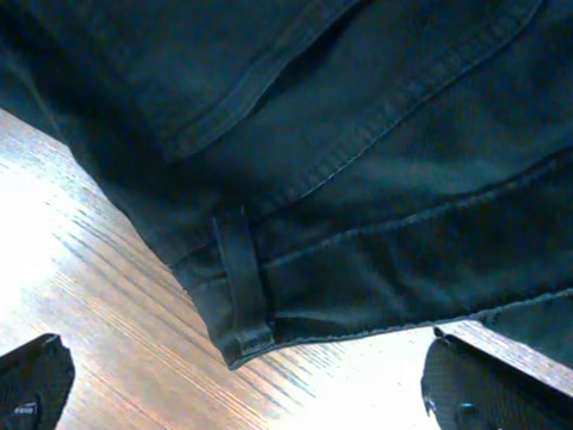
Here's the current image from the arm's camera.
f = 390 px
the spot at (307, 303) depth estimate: 8.2 inches
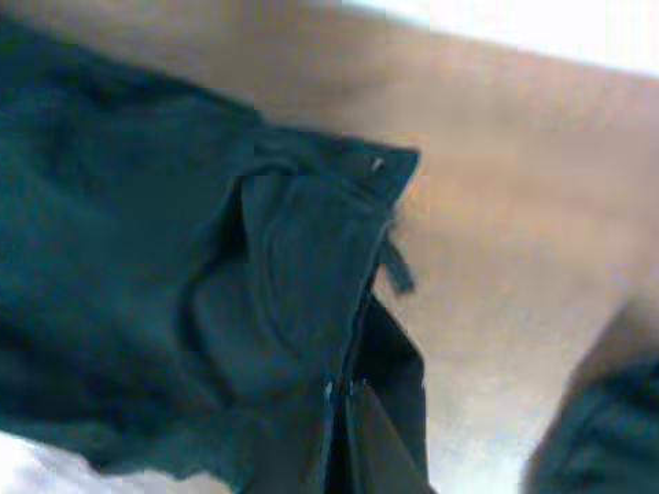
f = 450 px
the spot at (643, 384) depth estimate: 10.0 inches
